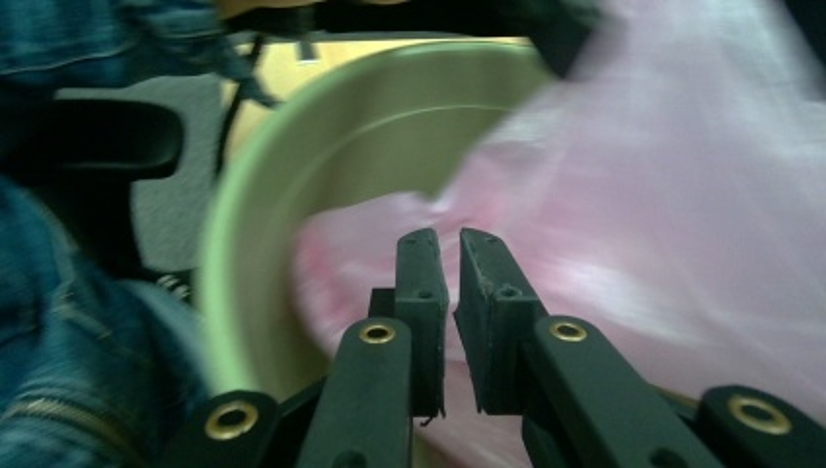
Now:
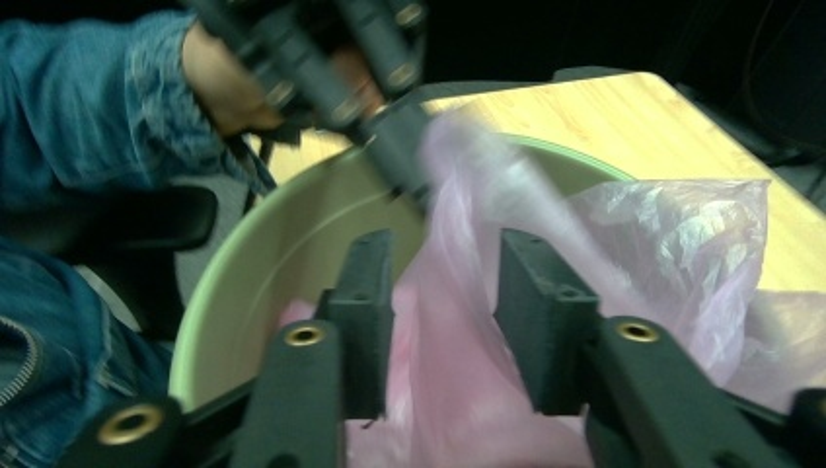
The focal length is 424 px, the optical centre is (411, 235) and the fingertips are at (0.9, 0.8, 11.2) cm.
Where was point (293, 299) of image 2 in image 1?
[321, 210]
